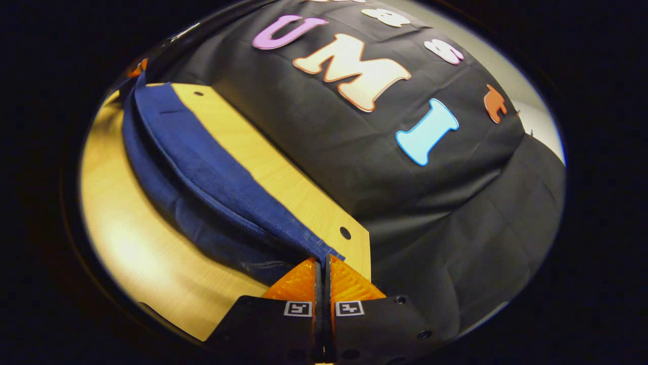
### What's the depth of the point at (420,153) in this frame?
0.514 metres

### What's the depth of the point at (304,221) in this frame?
0.429 metres

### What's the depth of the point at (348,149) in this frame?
0.558 metres

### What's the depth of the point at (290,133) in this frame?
0.564 metres

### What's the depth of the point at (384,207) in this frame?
0.652 metres

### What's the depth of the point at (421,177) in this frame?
0.549 metres

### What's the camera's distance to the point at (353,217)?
0.705 metres

